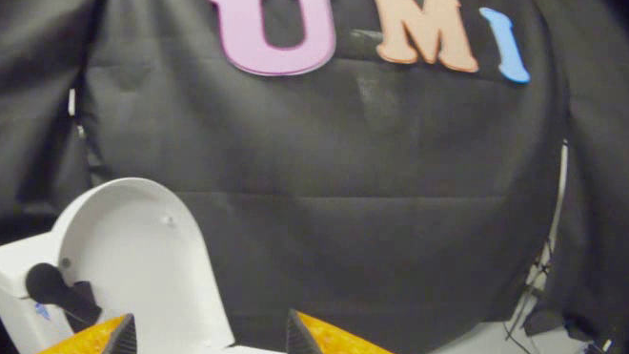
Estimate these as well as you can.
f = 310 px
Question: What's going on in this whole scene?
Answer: A black fabric backdrop fills most of the view, with pink, orange and blue letters along the top. At the lower left is a white object with a rounded end and a black knob-like part beside it, and some cables run down the right side. The orange tips of a gripper poke in from the bottom.

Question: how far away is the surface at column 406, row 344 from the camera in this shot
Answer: roughly 81.4 centimetres

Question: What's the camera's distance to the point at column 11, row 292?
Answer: roughly 18.3 centimetres

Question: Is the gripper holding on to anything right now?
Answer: No, nothing visible

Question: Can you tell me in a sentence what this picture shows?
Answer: A gripper with orange fingers faces a black cloth backdrop with colourful letters at the top and a white object with a rounded end at the lower left.

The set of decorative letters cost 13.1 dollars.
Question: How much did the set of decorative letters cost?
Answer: 13.1 dollars

